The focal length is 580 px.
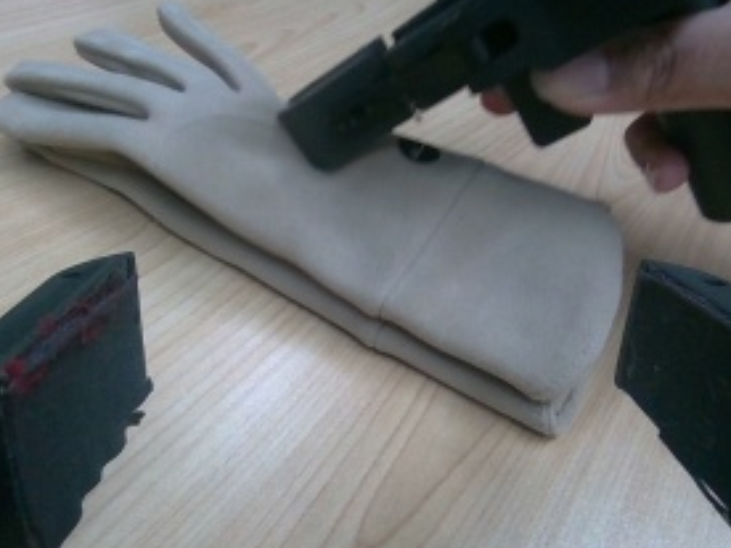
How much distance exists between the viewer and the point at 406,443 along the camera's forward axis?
0.156 metres

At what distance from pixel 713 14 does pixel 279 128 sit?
12.8cm

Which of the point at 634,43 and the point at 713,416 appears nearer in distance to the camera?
the point at 713,416

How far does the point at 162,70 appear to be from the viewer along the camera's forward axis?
0.699 ft

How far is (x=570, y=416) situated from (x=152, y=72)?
189 millimetres

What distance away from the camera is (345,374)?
17.1cm

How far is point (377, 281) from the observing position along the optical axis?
172 millimetres

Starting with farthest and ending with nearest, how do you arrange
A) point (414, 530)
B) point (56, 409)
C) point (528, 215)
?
point (528, 215) > point (414, 530) > point (56, 409)

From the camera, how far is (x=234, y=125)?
0.198m

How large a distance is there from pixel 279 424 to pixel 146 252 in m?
0.084

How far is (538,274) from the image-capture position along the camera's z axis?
174mm

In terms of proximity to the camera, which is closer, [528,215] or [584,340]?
[584,340]

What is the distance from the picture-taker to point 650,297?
0.092 meters

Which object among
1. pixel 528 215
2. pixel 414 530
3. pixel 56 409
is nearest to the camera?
pixel 56 409

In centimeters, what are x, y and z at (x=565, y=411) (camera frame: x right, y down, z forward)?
(5.7, 3.9, 16.8)

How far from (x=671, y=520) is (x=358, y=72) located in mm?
147

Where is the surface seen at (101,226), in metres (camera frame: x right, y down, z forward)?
(-0.097, -0.018, 0.206)

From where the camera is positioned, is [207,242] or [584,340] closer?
[584,340]

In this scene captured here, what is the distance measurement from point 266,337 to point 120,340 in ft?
0.305

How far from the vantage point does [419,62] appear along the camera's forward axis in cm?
15.1

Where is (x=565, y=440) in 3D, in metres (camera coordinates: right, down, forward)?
(0.055, 0.046, 0.164)

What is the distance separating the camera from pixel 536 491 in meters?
0.151

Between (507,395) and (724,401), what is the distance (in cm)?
8.9
